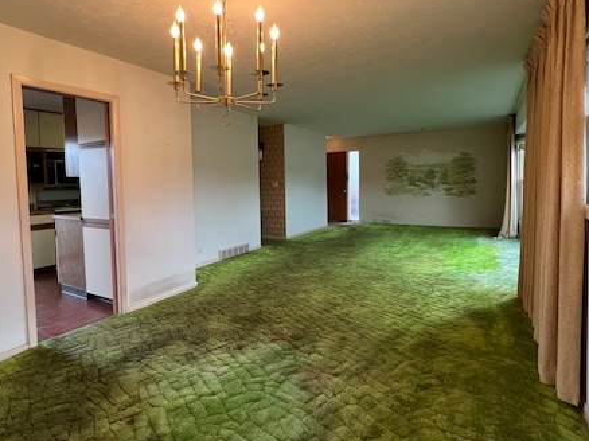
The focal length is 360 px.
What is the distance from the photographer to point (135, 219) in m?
3.43

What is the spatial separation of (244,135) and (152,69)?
264 centimetres

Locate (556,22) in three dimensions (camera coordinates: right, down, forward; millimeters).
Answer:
(1488, -1143, 2089)

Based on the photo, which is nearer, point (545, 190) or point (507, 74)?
point (545, 190)

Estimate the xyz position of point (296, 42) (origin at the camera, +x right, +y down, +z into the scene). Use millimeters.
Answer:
(10, -1490, 2898)

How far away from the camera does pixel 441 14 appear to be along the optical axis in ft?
8.07

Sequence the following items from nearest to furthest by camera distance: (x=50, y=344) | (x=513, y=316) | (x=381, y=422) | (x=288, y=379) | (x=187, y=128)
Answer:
(x=381, y=422) → (x=288, y=379) → (x=50, y=344) → (x=513, y=316) → (x=187, y=128)

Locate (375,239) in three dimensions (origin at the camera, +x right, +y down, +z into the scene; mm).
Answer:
(1558, 352, 7141)

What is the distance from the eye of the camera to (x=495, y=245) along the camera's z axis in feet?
21.3

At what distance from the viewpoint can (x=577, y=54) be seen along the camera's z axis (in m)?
1.79

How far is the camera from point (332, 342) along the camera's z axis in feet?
9.14

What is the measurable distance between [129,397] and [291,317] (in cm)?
150

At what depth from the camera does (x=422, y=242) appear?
685 centimetres

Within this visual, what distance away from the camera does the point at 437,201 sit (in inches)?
353

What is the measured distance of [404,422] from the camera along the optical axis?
6.26 ft

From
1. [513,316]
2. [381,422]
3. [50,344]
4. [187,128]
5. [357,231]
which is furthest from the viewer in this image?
[357,231]

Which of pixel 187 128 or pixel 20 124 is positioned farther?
pixel 187 128

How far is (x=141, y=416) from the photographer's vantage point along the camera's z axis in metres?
1.93

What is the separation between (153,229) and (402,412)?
278cm

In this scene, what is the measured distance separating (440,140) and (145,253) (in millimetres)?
7539

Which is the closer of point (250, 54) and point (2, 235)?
point (2, 235)

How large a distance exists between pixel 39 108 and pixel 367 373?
17.8ft

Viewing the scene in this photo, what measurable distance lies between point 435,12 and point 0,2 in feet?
9.23
